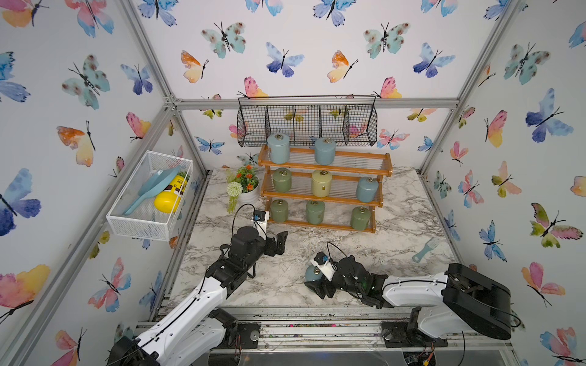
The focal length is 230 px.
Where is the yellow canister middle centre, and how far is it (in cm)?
(321, 179), 88.1 cm
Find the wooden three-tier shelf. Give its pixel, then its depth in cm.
(344, 194), 96.9 cm
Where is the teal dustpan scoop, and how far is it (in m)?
(156, 184), 0.687 m
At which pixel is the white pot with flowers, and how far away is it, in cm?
(244, 190), 101.1 cm
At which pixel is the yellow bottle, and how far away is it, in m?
(168, 201), 0.708 m
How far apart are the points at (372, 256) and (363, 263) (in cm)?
5.3
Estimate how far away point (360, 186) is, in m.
0.879
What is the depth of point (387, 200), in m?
1.121
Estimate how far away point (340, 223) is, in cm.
103.5
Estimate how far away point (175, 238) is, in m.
1.023
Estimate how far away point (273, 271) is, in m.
0.899
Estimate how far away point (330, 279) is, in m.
0.733
